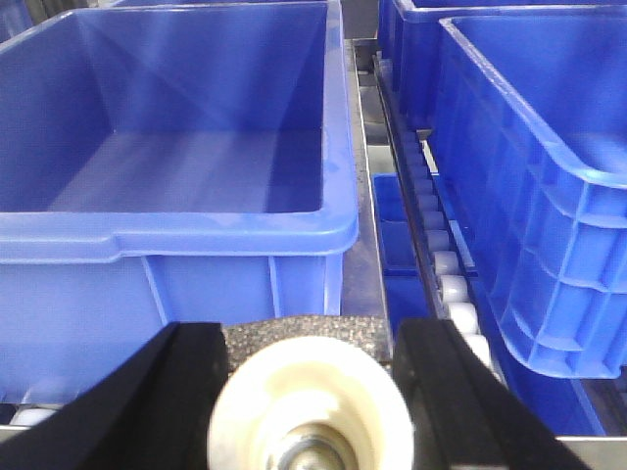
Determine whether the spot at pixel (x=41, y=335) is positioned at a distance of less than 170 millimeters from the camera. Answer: Nope
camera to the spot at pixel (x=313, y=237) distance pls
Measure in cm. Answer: Looks like 25.0 centimeters.
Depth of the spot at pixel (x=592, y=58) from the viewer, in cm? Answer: It's about 60.5 centimeters away.
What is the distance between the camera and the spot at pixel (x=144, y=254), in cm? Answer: Approximately 25.0 centimeters.
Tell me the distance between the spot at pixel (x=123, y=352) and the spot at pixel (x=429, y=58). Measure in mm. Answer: Just about 522 millimeters.
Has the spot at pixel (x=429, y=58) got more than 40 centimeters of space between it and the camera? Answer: Yep
